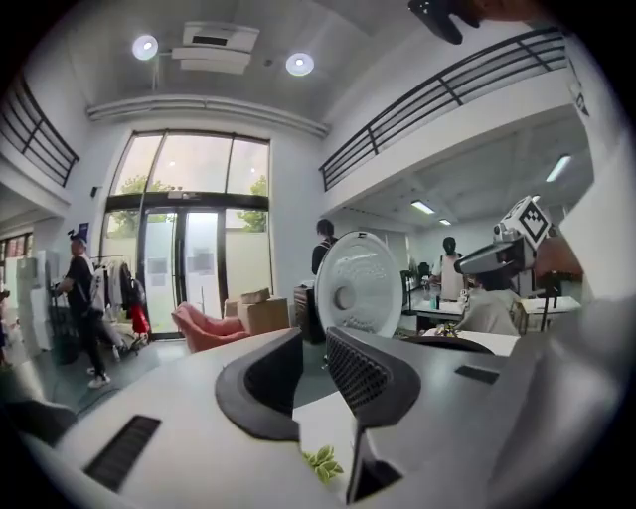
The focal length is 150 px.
1. Not the pixel distance, the real one: how far is the surface at (224, 295) from the surface at (313, 123)? Round it. Tell me briefly.
My estimate is 15 feet.
2. Not the pixel distance, the real one: how far is the surface at (378, 129) from the surface at (288, 157)? Round it. Tell me briefly.
My estimate is 7 feet.
3. Not the pixel distance, the real one: how far is the surface at (345, 156) from the surface at (216, 334)? Round it. Tell me briefly.
My estimate is 13 feet.
4. How far does the camera sit from the surface at (288, 157)? Round it. Tell me briefly.
It's about 11 feet away.
